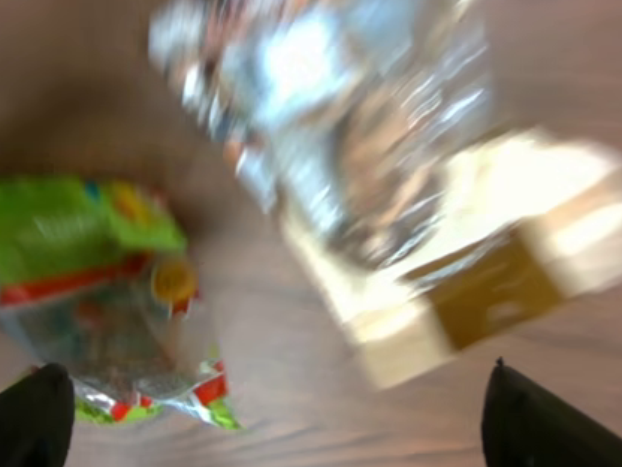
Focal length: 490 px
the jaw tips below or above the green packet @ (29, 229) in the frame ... below
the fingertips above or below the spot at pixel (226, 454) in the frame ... above
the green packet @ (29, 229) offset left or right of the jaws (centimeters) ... left by 9.9
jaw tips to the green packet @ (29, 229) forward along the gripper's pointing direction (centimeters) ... 10.5
